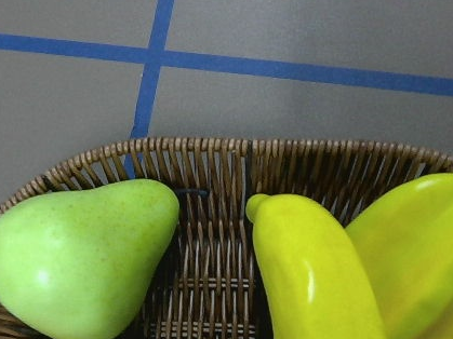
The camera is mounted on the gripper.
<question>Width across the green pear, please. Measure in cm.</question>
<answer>7.1 centimeters</answer>
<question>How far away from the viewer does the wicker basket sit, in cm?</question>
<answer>26.2 centimeters</answer>
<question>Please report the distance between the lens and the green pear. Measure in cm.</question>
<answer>20.0 centimeters</answer>
